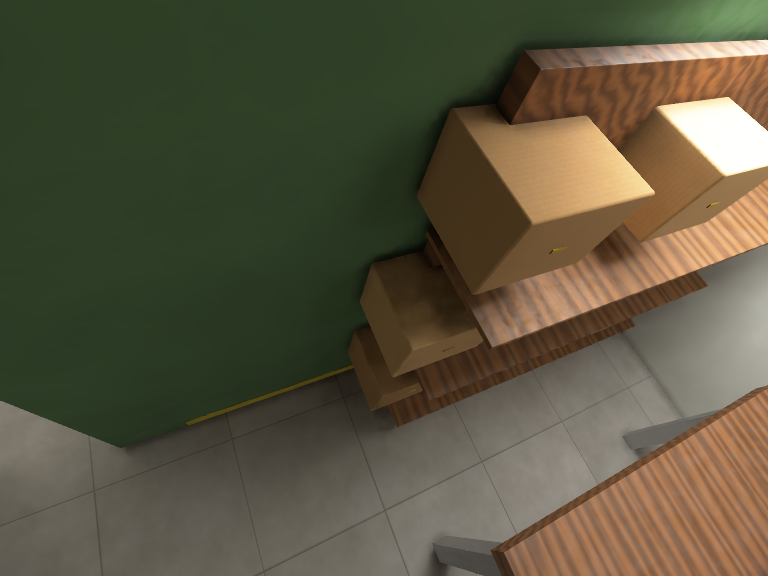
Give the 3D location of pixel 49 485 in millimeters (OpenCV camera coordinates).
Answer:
(-1241, 733, 1456)

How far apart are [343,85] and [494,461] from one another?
1770 mm

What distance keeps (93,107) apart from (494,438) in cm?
191.0

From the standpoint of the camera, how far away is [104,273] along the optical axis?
0.694 meters

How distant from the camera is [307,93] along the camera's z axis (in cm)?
55.1

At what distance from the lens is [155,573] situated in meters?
1.394

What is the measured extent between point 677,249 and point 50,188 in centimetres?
144.2

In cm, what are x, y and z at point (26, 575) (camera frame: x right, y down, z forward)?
(-120.7, 97.1, 132.5)

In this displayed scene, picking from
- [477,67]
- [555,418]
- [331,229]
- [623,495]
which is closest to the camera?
[477,67]

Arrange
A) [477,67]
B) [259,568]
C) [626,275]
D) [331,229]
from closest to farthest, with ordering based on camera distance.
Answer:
1. [477,67]
2. [331,229]
3. [626,275]
4. [259,568]

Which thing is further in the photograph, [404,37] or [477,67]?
[477,67]

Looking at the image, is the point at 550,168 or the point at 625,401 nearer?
the point at 550,168

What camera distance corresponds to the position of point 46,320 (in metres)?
0.739

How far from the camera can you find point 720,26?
78.9 centimetres

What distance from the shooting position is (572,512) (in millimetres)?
1067

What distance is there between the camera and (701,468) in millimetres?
1209

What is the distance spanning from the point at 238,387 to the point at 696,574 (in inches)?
59.55

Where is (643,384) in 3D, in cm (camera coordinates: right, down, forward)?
(145.8, 54.2, 220.4)

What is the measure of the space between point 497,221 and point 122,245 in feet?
2.037

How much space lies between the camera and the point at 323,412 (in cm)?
178.1

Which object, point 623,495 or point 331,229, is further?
point 623,495

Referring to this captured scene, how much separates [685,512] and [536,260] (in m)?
1.002

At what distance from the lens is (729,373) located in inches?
73.94
